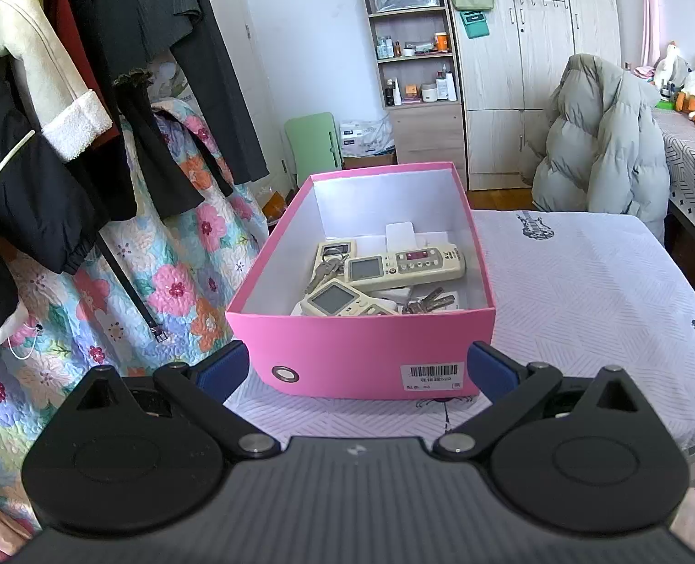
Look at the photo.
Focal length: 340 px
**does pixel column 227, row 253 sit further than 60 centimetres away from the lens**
yes

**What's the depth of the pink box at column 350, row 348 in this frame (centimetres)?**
24.9

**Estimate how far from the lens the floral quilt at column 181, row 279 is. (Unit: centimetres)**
86.9

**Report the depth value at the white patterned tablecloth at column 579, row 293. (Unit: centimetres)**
33.5

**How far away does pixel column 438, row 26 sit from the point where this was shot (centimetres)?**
161.3

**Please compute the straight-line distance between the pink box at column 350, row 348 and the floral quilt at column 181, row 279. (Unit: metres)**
0.776

